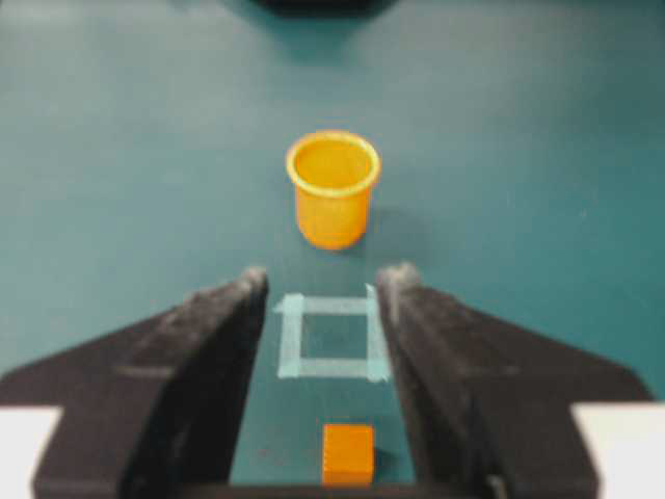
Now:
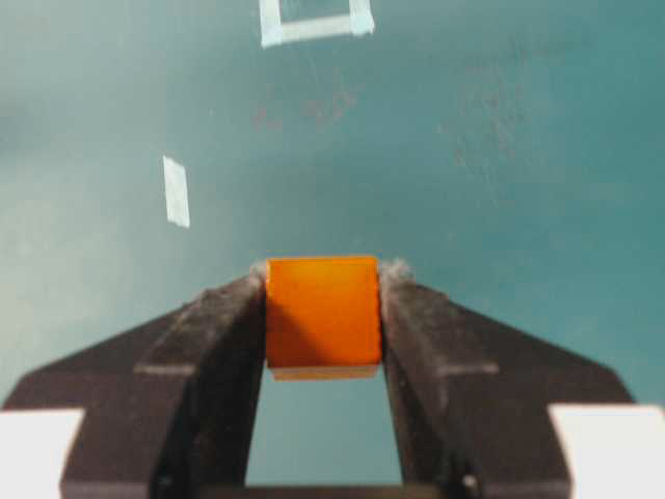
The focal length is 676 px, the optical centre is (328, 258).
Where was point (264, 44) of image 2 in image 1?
[281, 376]
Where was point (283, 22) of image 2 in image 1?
[302, 356]
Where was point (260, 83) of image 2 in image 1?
[271, 417]
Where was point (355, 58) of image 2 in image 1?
[369, 405]
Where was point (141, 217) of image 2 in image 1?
out of view
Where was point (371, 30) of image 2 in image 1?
[386, 378]
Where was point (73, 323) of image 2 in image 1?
out of view
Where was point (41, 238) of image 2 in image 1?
out of view
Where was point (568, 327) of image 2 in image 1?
out of view
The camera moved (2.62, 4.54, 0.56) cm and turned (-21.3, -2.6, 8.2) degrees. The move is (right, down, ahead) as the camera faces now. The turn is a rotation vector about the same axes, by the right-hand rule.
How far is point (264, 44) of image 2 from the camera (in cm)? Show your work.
Match in image 1: (281, 376)
Lens distortion: small
Without the rotation = (281, 376) rotated by (21.3, 2.6, -8.2) degrees = (311, 126)
Parallax in y = 126 - 44 = 82 px
Pixels from centre = 126 - 258 = -132 px
Depth = (focal length × move down - pixels from centre × move ahead) / parallax = (676 × 4.54 - (-132) × 0.56) / 82 = (3069.04 - (-73.92)) / 82 = 3142.96 / 82 = 38.3 cm
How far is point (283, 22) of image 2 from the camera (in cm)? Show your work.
Match in image 1: (302, 356)
Lens distortion: small
Without the rotation = (302, 356) rotated by (21.3, 2.6, -8.2) degrees = (329, 103)
Parallax in y = 103 - 22 = 81 px
Pixels from centre = 103 - 258 = -155 px
Depth = (focal length × move down - pixels from centre × move ahead) / parallax = (676 × 4.54 - (-155) × 0.56) / 81 = (3069.04 - (-86.8)) / 81 = 3155.84 / 81 = 39.0 cm
